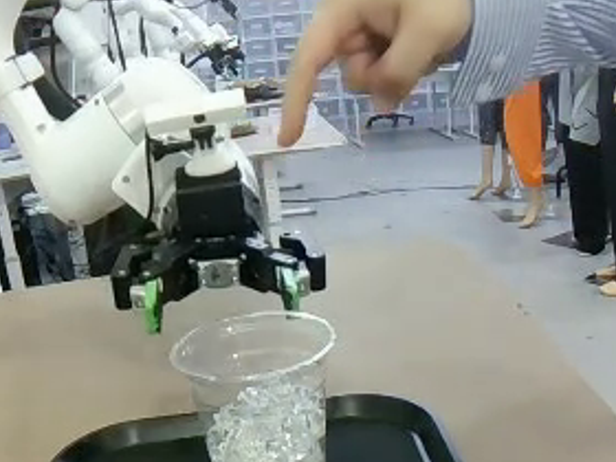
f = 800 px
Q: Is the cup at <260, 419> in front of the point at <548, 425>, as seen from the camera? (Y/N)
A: Y
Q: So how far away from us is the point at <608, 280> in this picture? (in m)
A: About 3.419 m.
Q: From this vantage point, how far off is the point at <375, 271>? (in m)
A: Looks like 0.864 m.
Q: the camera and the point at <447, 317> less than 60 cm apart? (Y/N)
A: N
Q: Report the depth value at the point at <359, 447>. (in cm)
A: 48.6 cm.
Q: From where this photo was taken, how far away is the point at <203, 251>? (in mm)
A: 558 mm, roughly.
